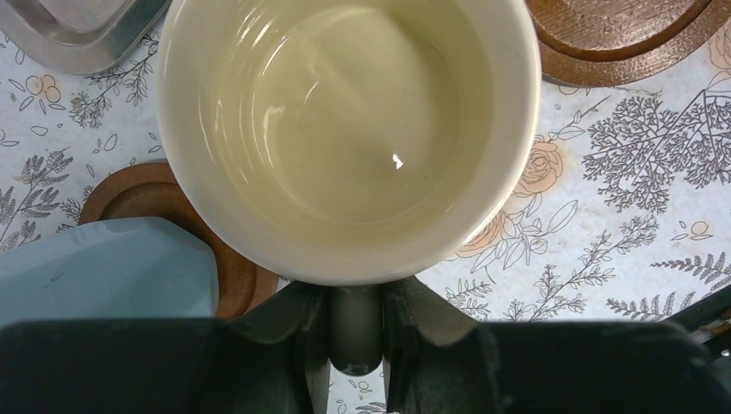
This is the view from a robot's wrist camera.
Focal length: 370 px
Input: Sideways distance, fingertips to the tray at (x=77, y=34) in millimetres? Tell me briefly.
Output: I'd say 136 millimetres to the left.
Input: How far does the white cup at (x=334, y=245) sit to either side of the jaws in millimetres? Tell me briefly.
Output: Just about 7 millimetres to the left.
